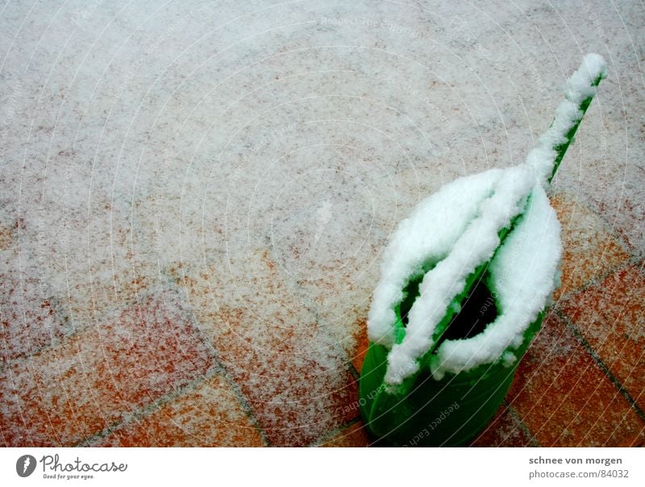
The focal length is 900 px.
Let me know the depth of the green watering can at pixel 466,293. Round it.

0.75 meters.

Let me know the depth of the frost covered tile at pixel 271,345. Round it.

0.95 meters.

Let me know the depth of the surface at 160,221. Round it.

1.02 meters.

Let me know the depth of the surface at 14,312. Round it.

0.95 meters.

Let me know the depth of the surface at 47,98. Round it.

1.08 meters.

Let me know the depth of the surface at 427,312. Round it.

0.73 meters.

